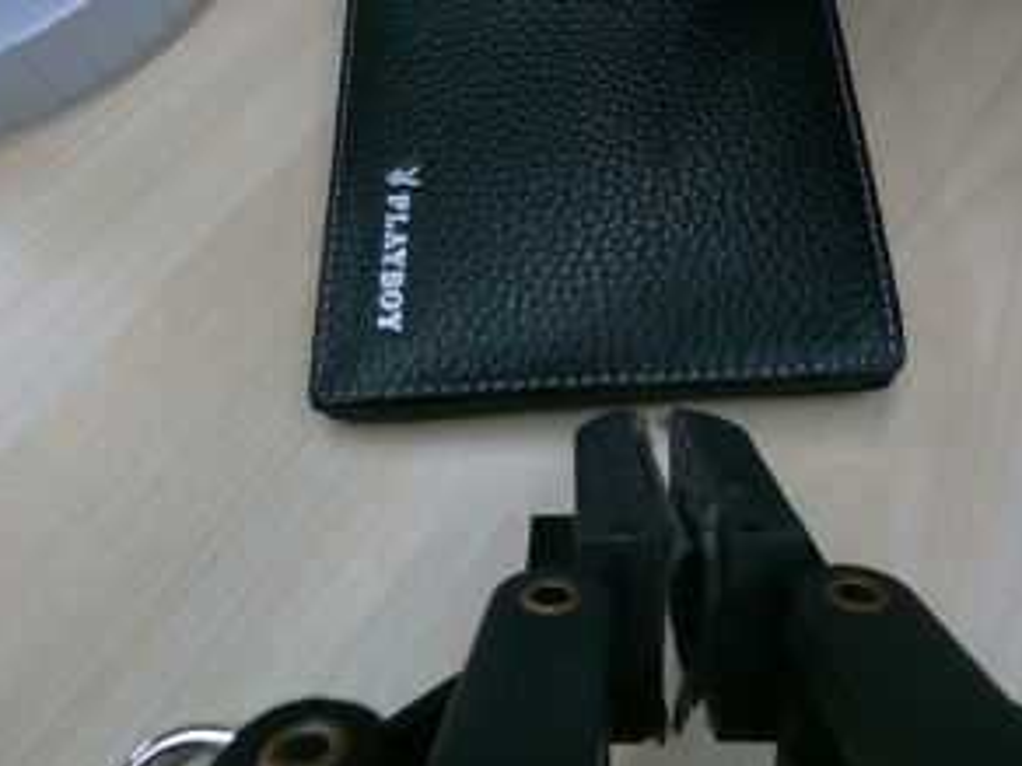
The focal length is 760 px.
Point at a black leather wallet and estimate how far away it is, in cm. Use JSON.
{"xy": [607, 222], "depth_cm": 13.1}
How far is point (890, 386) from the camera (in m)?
0.13
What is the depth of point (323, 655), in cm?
11.6
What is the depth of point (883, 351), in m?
0.12
